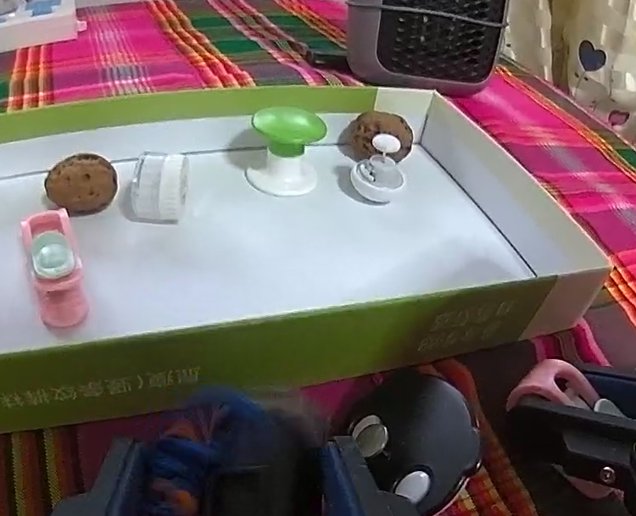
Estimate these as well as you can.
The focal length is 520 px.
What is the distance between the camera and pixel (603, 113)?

77.3 cm.

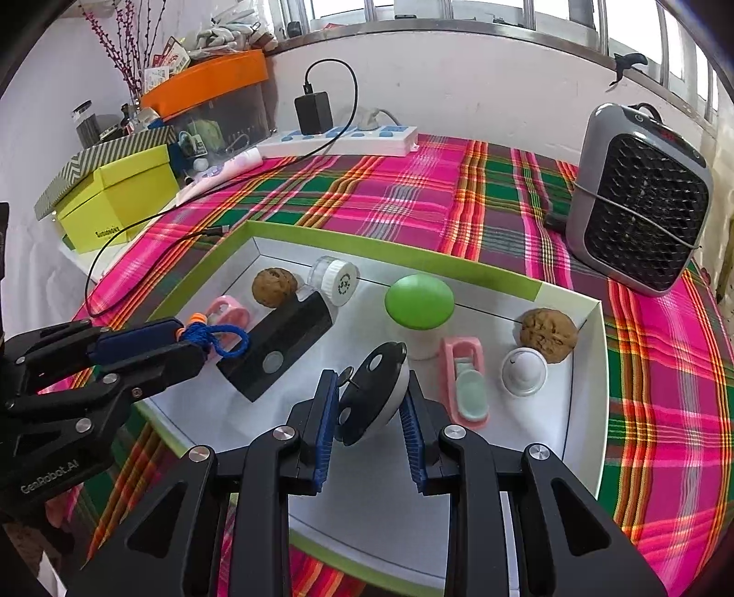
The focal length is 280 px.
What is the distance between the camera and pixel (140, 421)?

13.2 cm.

